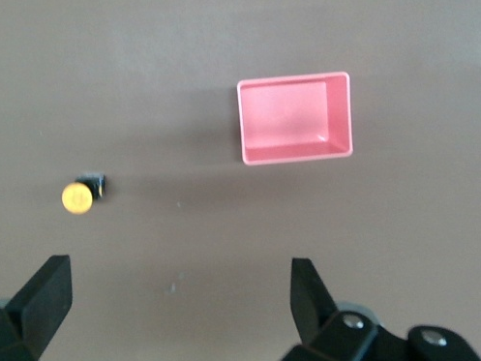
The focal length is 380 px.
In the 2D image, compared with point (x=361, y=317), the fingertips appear higher.
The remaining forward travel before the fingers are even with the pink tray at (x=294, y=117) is 0.39 metres.
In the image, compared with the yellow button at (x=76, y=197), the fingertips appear lower.
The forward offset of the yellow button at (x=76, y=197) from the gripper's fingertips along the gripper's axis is 0.32 metres.
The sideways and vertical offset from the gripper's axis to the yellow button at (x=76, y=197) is 0.16 metres left and 0.06 metres down.
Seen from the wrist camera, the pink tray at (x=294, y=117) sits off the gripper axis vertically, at 0.03 metres up.
